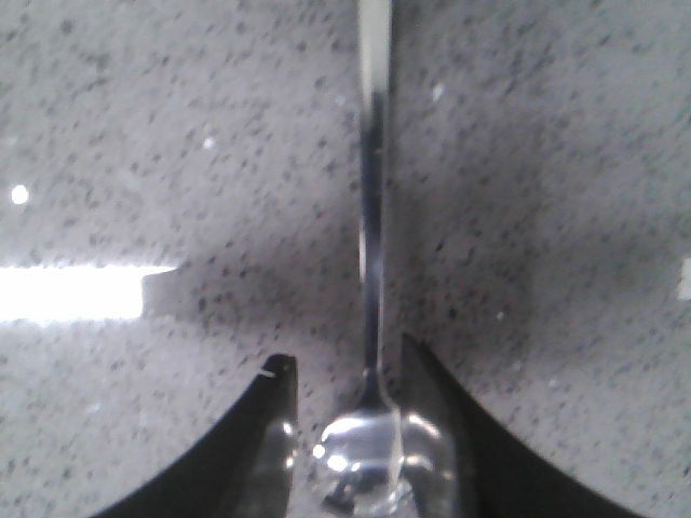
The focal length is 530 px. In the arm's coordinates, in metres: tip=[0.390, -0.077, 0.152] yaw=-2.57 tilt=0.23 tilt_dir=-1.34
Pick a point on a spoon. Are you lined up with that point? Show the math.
Spoon: at (358, 452)
Going straight down, the gripper lands at: (343, 335)
Offset right in the image ≈ 0.004 m
Offset up in the image ≈ -0.036 m
Image right, in the arm's axes = (cos(yaw), sin(yaw)) = (cos(-2.57), sin(-2.57)) = (-0.841, -0.541)
Image up, in the arm's axes = (-sin(yaw), cos(yaw)) = (0.541, -0.841)
Move = offset right × image right + offset up × image up = 0.004 × (-0.841, -0.541) + (-0.036) × (0.541, -0.841) = (-0.023, 0.028) m
Goal = tip + move = (0.390, -0.077) + (-0.023, 0.028) = (0.367, -0.049) m
Distance to move = √((-0.023)² + 0.028²) = 0.036 m
Lined up (within 0.02 m)? 0.036 ≥ 0.02, so no
